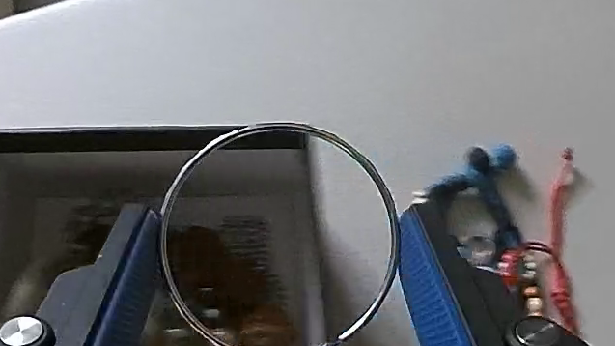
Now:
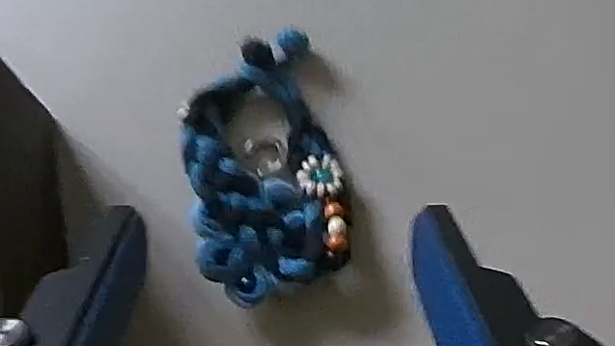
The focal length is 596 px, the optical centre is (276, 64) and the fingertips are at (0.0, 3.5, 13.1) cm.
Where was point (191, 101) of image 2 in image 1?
[428, 194]
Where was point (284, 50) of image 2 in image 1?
[498, 161]
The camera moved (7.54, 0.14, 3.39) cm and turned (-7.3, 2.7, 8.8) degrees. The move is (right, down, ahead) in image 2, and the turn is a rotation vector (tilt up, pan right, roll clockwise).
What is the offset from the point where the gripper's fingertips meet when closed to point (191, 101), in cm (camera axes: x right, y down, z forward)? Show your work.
Same point in image 1: (428, 194)
Lens distortion: small
Corrected for the turn = (428, 194) rotated by (7.3, -2.7, -8.8) degrees = (408, 94)
Parallax in x = 408 − 191 = 217 px
Pixels from centre = 408 − 276 = 132 px
Depth = (focal length × move right − pixels from centre × move ahead) ÷ parallax = (596 × 7.54 − 132 × 3.39) ÷ 217 = (4493.84 − 447.48) ÷ 217 = 4046.36 ÷ 217 = 18.6 cm
Right of the camera = (x − centre x) × depth ÷ focal length = (191 − 276) × 18.6 ÷ 596 = -2.7 cm
Down from the camera = (y − centre y) × depth ÷ focal length = (101 − 64) × 18.6 ÷ 596 = 1.2 cm
Offset = (right, down, depth) − fingertips = (-2.7, 1.2, 18.6) − (0.0, 3.5, 13.1) = (-2.7, -2.3, 5.5) cm
Between the fingers? no
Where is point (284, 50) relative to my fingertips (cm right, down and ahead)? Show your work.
Same point in image 1: (498, 161)
Lens distortion: too large to triangulate
Depth by eye ≈ 19.2 cm
Right of the camera = (x − centre x) × depth ÷ focal length = (284 − 276) × 19.2 ÷ 596 = 0.3 cm
Down from the camera = (y − centre y) × depth ÷ focal length = (50 − 64) × 19.2 ÷ 596 = -0.5 cm
Offset = (right, down, depth) − fingertips = (0.3, -0.5, 19.2) − (0.0, 3.5, 13.1) = (0.3, -4.0, 6.1) cm
Between the fingers? no
